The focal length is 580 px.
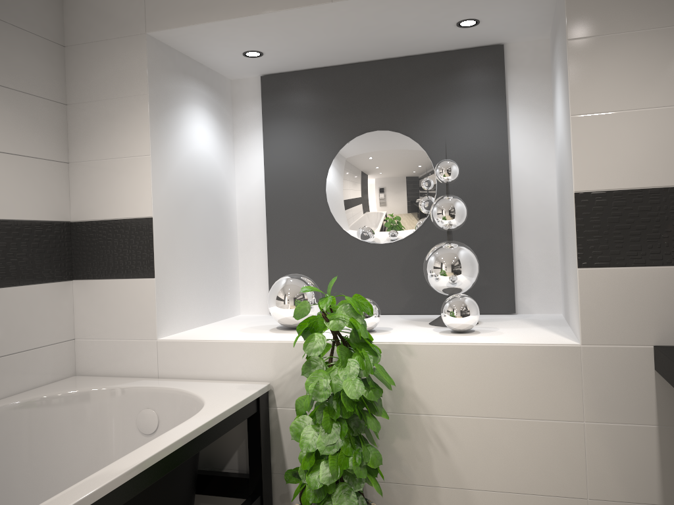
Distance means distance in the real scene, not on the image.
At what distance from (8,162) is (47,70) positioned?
0.51 meters

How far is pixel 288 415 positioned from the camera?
8.06 ft

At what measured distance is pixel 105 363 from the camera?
2.72m

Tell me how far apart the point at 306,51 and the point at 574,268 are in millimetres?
1700

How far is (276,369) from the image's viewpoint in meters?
2.47

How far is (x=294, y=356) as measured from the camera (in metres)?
2.45

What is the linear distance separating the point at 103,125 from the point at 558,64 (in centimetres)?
207

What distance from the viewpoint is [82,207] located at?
2.76 m

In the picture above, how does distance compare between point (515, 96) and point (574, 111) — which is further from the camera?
point (515, 96)

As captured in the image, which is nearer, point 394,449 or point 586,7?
point 586,7

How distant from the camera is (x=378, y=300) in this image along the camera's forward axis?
3186 mm

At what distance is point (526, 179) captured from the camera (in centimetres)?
299

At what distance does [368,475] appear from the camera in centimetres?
206

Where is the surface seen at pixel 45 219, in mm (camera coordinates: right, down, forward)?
(-1314, -61, 2633)

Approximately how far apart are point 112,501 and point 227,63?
7.55ft

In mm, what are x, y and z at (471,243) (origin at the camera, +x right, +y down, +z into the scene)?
(702, 54, 3043)

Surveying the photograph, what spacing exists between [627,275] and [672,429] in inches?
21.9

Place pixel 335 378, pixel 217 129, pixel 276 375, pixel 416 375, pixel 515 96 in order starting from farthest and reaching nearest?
pixel 217 129, pixel 515 96, pixel 276 375, pixel 416 375, pixel 335 378

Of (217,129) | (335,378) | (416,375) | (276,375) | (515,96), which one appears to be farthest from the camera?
(217,129)

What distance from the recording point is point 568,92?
216cm

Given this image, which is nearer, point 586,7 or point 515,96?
point 586,7

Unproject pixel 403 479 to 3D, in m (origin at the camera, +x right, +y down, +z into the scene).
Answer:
(0.27, 0.98, 2.31)

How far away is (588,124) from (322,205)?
5.08 ft
